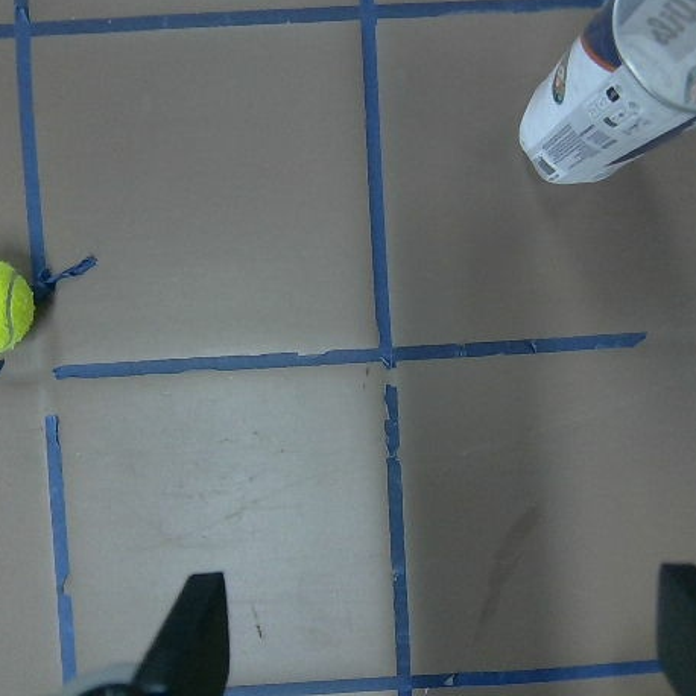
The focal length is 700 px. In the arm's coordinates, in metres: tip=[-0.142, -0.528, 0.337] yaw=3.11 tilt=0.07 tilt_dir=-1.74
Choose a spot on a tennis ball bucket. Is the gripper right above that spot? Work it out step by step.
Tennis ball bucket: at (667, 28)
Going straight down, the gripper lands at: (396, 396)
Error right in the picture ~ 0.118 m
Error up in the picture ~ 0.187 m
Picture right, in the arm's axes = (cos(yaw), sin(yaw)) = (cos(3.11), sin(3.11)) = (-1.000, 0.032)
Picture up, in the arm's axes = (-sin(yaw), cos(yaw)) = (-0.032, -1.000)
Move = error right * picture right + error up * picture up = 0.118 * (-1.000, 0.032) + 0.187 * (-0.032, -1.000) = (-0.124, -0.183) m
Target = tip + move = (-0.142, -0.528) + (-0.124, -0.183) = (-0.266, -0.711) m
Distance to move = sqrt((-0.124)**2 + (-0.183)**2) = 0.221 m
Lined up (within 0.02 m)? 0.221 >= 0.02, so no
